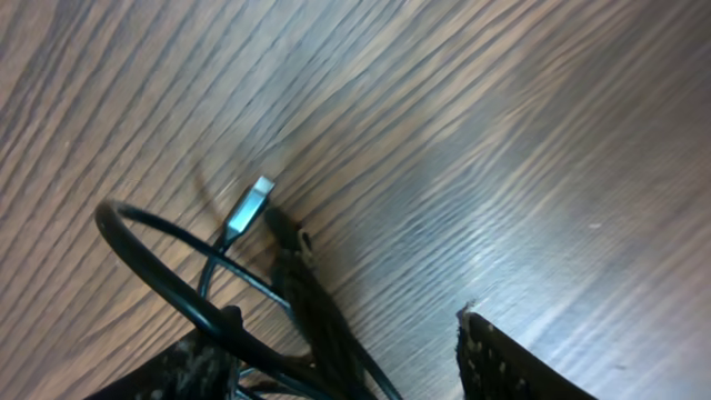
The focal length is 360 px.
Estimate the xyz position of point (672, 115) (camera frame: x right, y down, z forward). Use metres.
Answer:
(0.150, -0.041, 0.169)

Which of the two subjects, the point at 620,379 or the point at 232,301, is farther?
the point at 620,379

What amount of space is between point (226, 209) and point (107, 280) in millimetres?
72

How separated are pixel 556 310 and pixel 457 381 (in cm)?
6.7

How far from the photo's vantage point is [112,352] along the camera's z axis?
0.619 feet

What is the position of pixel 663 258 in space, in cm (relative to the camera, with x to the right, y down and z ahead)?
(16.1, 3.0, 18.7)

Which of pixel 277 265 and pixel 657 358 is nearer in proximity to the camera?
pixel 277 265

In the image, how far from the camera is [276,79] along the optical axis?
15.9 centimetres

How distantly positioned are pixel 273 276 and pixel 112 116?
0.104 meters

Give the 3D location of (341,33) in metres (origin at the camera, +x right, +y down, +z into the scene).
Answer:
(-0.006, -0.072, 0.156)

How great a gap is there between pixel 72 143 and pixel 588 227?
250 mm

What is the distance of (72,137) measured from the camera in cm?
16.2

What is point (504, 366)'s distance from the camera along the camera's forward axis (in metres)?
0.067

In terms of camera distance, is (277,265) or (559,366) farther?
(559,366)

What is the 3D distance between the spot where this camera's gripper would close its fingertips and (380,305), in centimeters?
9.5

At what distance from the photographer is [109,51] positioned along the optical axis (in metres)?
0.154

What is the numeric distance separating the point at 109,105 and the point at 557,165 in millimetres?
209

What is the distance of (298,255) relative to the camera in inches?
6.95

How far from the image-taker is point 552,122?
0.168 meters

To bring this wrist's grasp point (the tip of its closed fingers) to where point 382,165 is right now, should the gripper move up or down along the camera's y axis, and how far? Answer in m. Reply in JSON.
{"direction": "up", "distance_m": 0.051}

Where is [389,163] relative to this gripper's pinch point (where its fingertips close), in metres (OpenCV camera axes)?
(0.016, -0.051, 0.075)

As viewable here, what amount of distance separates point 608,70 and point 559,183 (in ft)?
0.180

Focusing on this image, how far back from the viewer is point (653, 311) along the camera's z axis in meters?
0.194

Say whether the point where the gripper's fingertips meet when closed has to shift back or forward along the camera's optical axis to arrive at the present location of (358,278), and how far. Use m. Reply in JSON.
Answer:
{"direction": "forward", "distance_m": 0.088}

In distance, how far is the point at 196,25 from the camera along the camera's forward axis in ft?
0.501
